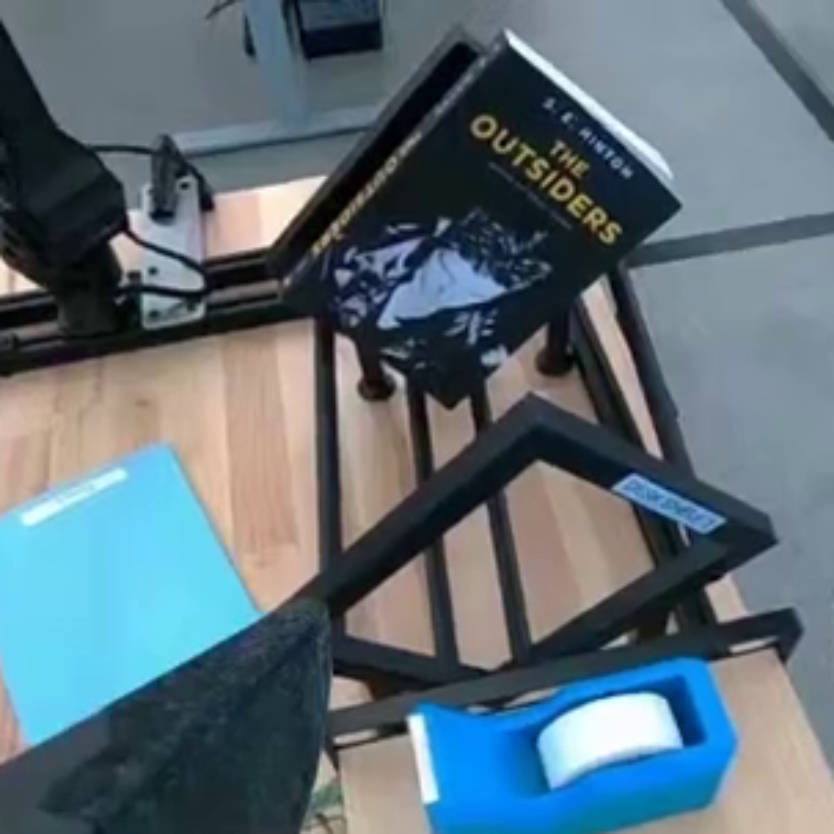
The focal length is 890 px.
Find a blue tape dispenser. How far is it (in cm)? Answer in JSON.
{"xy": [565, 752], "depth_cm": 33.7}
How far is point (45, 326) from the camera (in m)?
0.73
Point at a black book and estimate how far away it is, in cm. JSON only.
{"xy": [469, 199], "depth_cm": 51.5}
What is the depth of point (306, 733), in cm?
9.6
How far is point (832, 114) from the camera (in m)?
2.34
